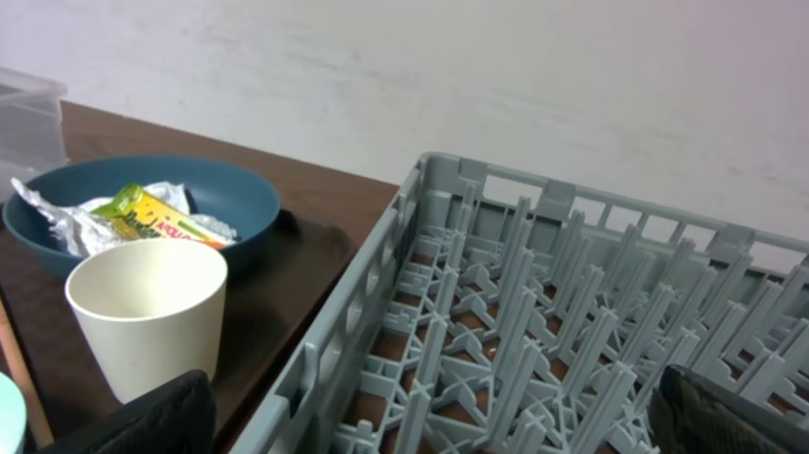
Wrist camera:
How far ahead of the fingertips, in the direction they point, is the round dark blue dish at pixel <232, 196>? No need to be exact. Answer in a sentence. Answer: The remaining forward travel before the fingers are even with the round dark blue dish at pixel <232, 196> is 14 inches.
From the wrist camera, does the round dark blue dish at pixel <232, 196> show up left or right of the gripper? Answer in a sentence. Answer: With respect to the fingers, the round dark blue dish at pixel <232, 196> is located on the left.
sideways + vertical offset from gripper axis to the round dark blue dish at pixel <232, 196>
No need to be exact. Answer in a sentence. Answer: The sideways and vertical offset from the gripper's axis to the round dark blue dish at pixel <232, 196> is 8 inches to the left and 3 inches down.
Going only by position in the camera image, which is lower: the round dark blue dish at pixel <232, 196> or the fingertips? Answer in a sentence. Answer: The fingertips are lower in the camera image.
